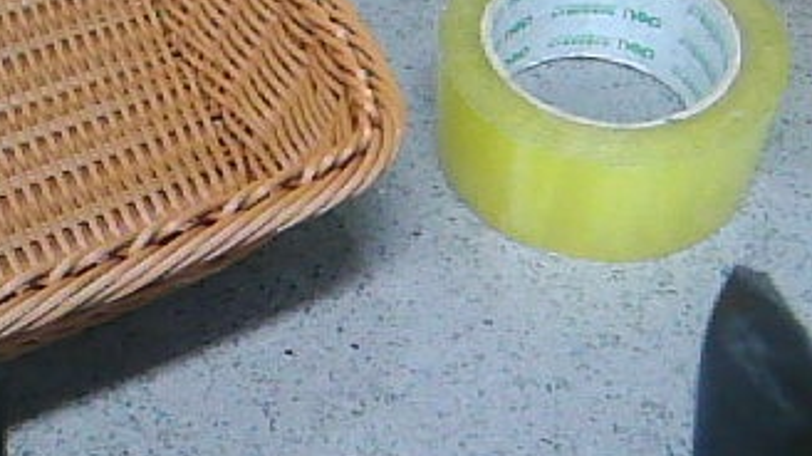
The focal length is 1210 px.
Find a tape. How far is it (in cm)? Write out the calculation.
Position in the image: (580, 187)
Endpoints: (439, 94), (781, 94)
Apparent span = 781 - 439 = 342 px
Physical span ~ 10.3 cm
Depth = focal length * physical span / apparent span = 1210 * 10.3 / 342 = 36.4 cm
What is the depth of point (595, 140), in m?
0.357
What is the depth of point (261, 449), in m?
0.342
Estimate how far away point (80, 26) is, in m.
0.437
